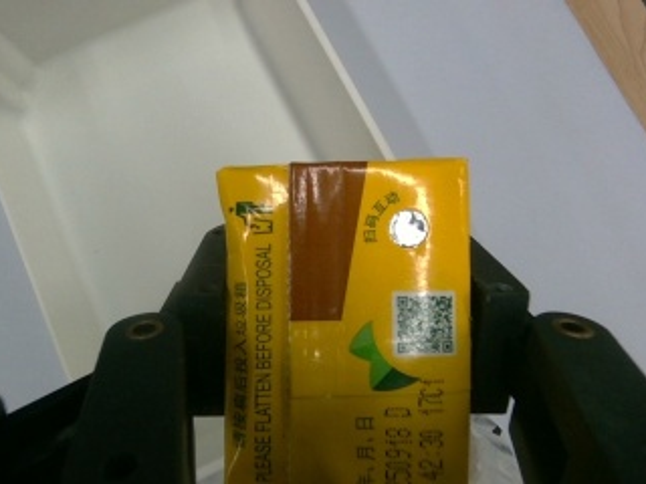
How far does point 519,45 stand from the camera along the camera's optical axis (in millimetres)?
318

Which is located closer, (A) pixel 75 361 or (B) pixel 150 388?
(B) pixel 150 388

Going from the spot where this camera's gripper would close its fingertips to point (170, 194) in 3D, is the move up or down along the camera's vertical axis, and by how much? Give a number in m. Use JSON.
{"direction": "up", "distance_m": 0.038}

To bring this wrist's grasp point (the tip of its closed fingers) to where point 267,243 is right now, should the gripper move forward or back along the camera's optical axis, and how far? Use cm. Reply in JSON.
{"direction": "back", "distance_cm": 3.5}

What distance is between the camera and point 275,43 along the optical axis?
291 mm

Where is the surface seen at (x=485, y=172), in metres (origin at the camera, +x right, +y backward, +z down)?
(0.109, -0.299, -0.047)

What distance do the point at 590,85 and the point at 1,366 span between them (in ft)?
1.43

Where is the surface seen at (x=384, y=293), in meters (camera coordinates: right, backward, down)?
(0.010, -0.076, 0.009)

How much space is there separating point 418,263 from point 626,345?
0.903 ft

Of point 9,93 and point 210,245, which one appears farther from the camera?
point 9,93

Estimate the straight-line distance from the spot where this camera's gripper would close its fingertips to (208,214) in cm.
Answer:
19.3

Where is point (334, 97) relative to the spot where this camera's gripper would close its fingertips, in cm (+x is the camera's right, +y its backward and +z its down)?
(0.1, -13.0, -8.6)

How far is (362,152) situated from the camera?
23.9 centimetres

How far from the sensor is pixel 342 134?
10.13 inches

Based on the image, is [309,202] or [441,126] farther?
[441,126]

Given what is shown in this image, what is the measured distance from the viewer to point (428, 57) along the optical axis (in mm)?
314

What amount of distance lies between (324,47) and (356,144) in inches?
2.07

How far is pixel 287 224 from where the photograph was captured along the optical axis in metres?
0.08

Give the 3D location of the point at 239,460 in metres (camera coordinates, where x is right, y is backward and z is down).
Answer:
(-0.015, -0.077, 0.039)

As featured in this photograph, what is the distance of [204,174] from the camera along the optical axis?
29.1cm

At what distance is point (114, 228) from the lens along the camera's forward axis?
0.28m

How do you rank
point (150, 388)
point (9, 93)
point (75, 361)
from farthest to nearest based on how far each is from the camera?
point (9, 93)
point (75, 361)
point (150, 388)

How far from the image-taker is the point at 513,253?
28.9 cm

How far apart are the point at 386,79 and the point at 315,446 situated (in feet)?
0.92

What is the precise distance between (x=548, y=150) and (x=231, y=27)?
237 mm

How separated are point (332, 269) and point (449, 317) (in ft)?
0.07

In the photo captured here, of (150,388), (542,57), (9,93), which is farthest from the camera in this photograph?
(542,57)
